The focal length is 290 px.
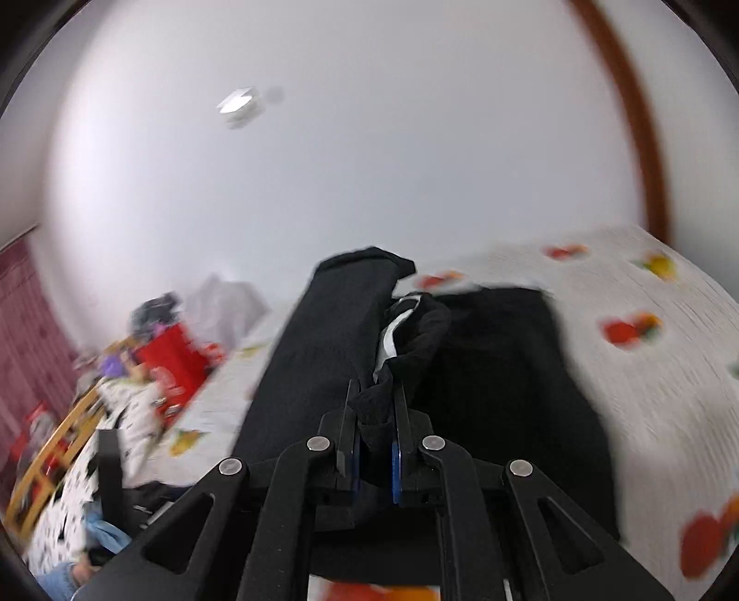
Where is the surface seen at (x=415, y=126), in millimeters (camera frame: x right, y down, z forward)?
(81, -355, 464)

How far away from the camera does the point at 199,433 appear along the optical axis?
12.90 inches

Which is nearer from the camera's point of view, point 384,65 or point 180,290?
point 384,65

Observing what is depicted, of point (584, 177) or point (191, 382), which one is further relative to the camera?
point (191, 382)

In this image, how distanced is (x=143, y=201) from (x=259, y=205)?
0.52 m

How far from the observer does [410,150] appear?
0.49 metres

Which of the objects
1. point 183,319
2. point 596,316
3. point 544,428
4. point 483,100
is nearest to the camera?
point 544,428

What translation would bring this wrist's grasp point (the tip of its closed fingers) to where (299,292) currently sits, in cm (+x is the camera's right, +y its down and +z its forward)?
(-19.5, -8.5, 60.3)

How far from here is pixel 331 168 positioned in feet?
1.83

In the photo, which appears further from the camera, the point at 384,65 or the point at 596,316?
the point at 384,65

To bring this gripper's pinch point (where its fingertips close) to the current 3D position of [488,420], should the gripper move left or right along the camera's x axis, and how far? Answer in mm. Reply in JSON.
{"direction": "right", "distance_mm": 81}

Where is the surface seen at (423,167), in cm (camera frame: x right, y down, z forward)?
(9.8, -28.1, 50.3)

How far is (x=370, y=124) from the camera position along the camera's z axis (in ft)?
1.59

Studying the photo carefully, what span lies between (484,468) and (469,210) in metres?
0.54

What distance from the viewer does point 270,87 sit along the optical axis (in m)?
0.48

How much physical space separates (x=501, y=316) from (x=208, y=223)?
2.511 feet

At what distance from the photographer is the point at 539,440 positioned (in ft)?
0.50

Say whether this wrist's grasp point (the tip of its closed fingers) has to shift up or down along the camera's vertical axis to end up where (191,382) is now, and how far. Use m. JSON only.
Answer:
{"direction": "down", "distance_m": 0.188}

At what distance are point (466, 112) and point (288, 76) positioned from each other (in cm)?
39.8

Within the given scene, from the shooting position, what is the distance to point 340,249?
0.65 meters

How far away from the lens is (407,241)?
591 mm

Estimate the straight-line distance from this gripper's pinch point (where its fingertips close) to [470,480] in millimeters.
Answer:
73

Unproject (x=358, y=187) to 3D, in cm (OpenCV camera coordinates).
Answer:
(-3.2, -26.1, 56.4)

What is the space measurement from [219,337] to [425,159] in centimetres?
70.5

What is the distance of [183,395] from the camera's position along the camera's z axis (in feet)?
2.45

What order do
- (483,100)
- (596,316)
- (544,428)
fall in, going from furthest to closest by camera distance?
(483,100)
(596,316)
(544,428)
